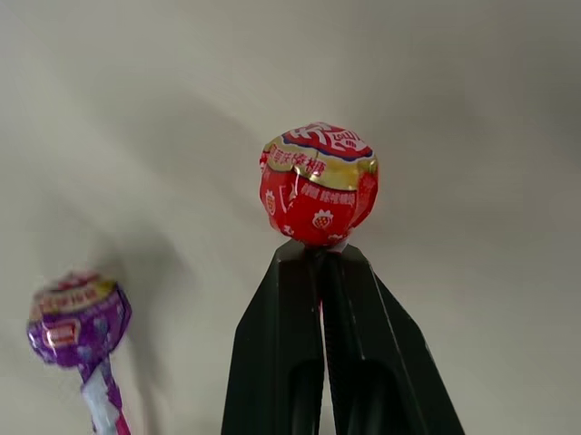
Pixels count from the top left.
Q1. Tapping the purple lollipop located at x=77, y=318 on its left side as the camera sees it: will that move the purple lollipop located at x=77, y=318 away from the red lollipop located at x=320, y=185?
A. no B. yes
A1. A

Q2. If a depth map placed the red lollipop located at x=320, y=185 at the distance where the purple lollipop located at x=77, y=318 really is, would the mapped distance for the red lollipop located at x=320, y=185 be too high or too low?
A. too low B. too high
A2. B

Q3. Sweeping your eyes across this photo in one direction, from which side, right or left, should you start so that the red lollipop located at x=320, y=185 is seen before the purple lollipop located at x=77, y=318?
A. right B. left
A3. A

Q4. Reading the photo row by row from the top, which of the purple lollipop located at x=77, y=318 or the red lollipop located at x=320, y=185 would you reach first?
A. the red lollipop B. the purple lollipop
A4. A

